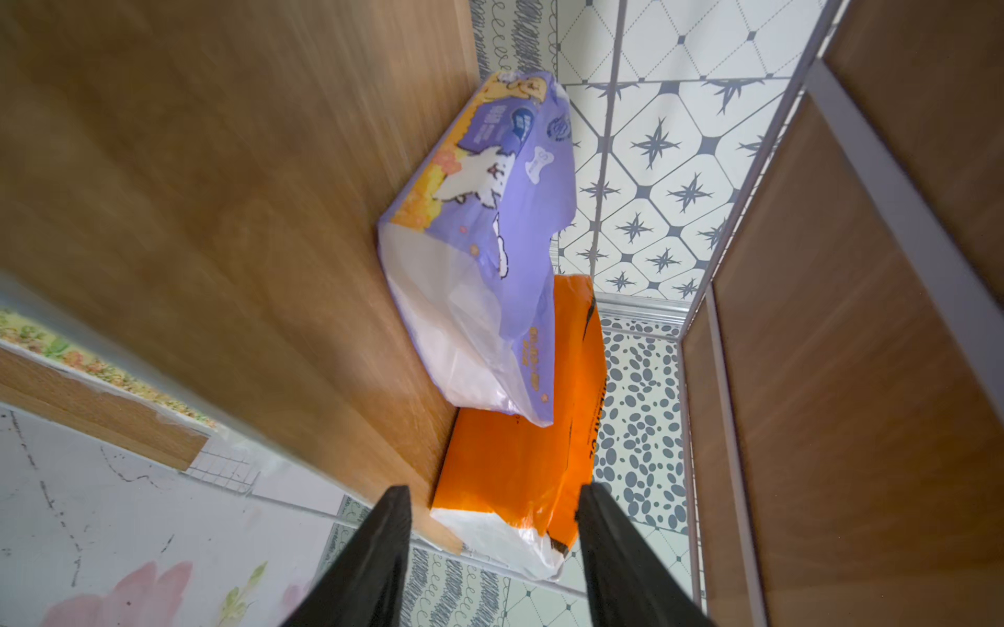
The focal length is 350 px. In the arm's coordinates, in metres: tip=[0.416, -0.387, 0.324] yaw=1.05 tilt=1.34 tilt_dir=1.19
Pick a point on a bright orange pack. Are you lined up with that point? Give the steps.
Bright orange pack: at (517, 468)
Going straight down, the gripper lands at: (328, 470)
Offset right in the image: about 0.064 m
Offset up in the image: about -0.047 m
Image right, in the arm's axes = (cos(yaw), sin(yaw)) = (cos(1.05), sin(1.05)) = (0.498, 0.867)
Image up, in the arm's axes = (-sin(yaw), cos(yaw)) = (-0.867, 0.498)
Move = offset right * image right + offset up * image up = 0.064 * (0.498, 0.867) + (-0.047) * (-0.867, 0.498) = (0.073, 0.032) m
Goal = tip + move = (0.416, -0.387) + (0.073, 0.032) = (0.489, -0.355) m
Length of the move = sqrt(0.073^2 + 0.032^2) = 0.080 m
Lined up (within 0.02 m)? 0.080 >= 0.02, so no
